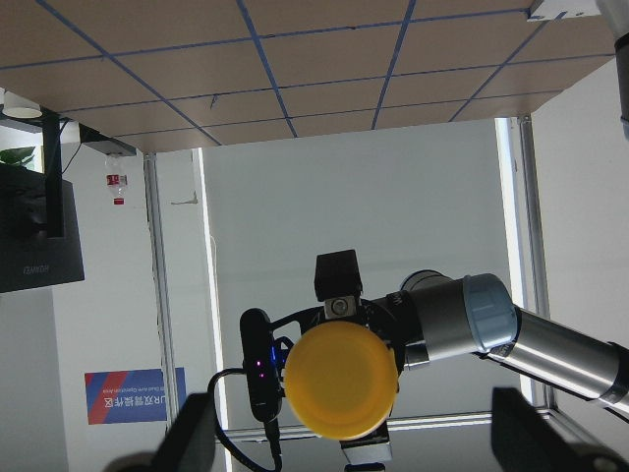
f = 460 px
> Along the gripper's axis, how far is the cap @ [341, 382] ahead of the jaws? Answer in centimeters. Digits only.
5
